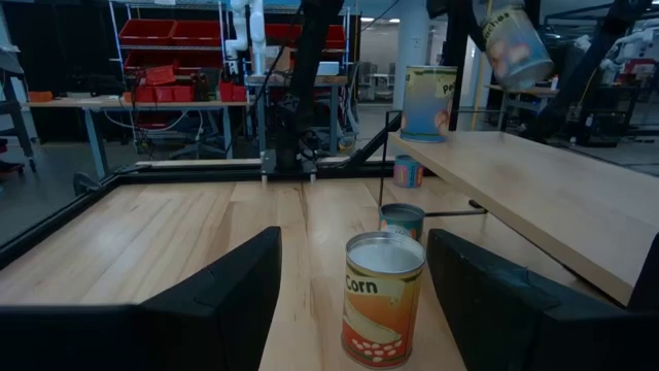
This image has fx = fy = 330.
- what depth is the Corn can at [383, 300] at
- 26.8 cm.
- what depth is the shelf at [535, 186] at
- 30.0 cm.
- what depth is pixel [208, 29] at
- 368.4 cm.
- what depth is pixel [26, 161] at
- 351.2 cm.
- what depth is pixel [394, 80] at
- 415.5 cm.
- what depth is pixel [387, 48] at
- 404.4 cm.
